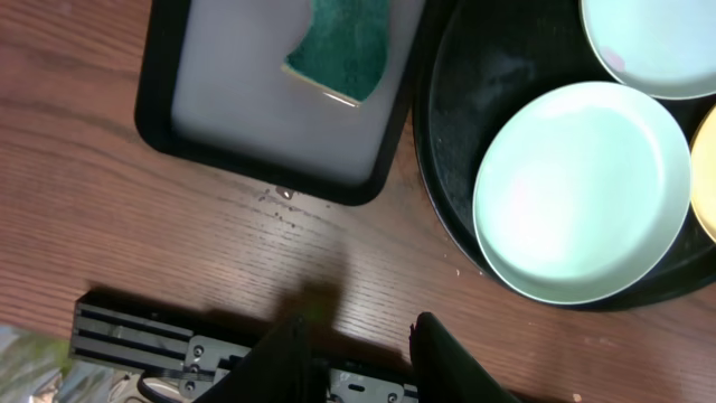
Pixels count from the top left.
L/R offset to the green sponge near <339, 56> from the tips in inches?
Left by 0.6 in.
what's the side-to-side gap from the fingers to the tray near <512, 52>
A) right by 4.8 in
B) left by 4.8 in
A
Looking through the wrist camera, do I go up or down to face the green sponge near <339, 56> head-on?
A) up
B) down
A
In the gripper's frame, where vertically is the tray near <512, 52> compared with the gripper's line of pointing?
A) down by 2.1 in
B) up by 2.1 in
B
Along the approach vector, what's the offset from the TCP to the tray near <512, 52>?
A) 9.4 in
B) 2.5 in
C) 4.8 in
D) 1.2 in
A
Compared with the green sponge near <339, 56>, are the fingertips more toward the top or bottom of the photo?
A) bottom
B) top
A
